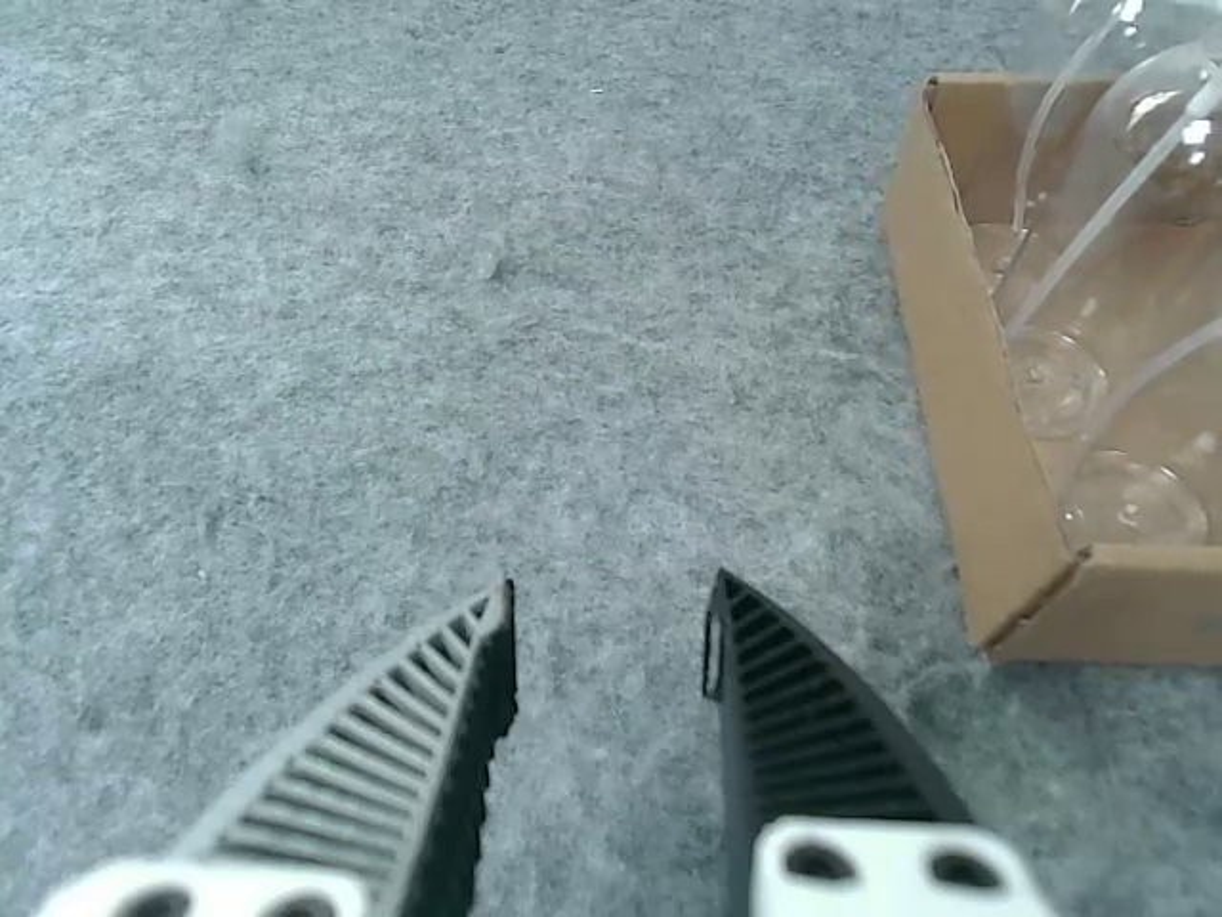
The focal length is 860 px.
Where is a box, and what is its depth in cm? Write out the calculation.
Pixel: (963, 421)
Endpoints: (1053, 77), (1053, 660)
Apparent span = 660 - 77 = 583 px
True span ≈ 13.6 cm
Distance from the camera = focal length × true span / apparent span = 860 × 13.6 / 583 = 20.1 cm
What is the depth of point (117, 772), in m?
0.197
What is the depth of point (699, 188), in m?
0.298
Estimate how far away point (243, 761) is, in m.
0.197
